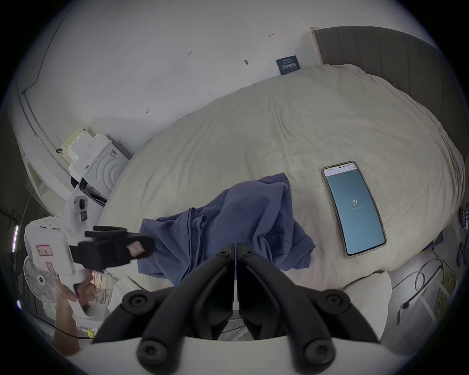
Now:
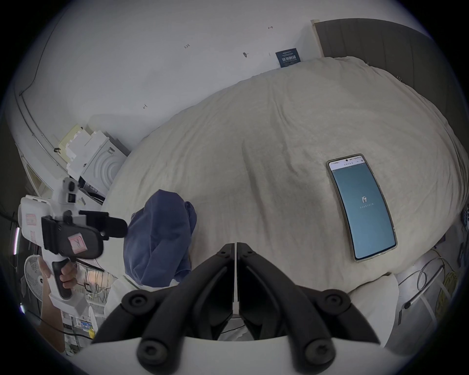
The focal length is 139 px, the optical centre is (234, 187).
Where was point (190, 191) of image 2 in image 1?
[196, 195]
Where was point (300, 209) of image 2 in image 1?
[297, 211]
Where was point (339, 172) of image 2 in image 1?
[333, 178]
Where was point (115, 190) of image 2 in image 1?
[118, 193]
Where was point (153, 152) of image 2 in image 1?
[157, 156]
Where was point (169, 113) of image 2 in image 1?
[171, 118]
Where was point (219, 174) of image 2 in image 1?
[223, 179]
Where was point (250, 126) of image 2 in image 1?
[252, 135]
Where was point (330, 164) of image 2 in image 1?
[325, 171]
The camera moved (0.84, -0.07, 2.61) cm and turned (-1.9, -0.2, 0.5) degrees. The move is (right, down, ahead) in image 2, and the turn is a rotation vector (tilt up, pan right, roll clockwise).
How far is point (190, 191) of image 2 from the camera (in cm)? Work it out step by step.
In image 1: (196, 195)
Lens distortion: small
Corrected for the turn = (196, 195) rotated by (1.9, 0.2, -0.5) degrees = (197, 191)
Parallax in x = 197 - 190 = 7 px, too small to triangulate
Estimated depth ≈ 32.5 cm
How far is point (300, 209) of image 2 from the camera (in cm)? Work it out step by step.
In image 1: (297, 211)
Lens distortion: too large to triangulate
Estimated depth ≈ 19.2 cm
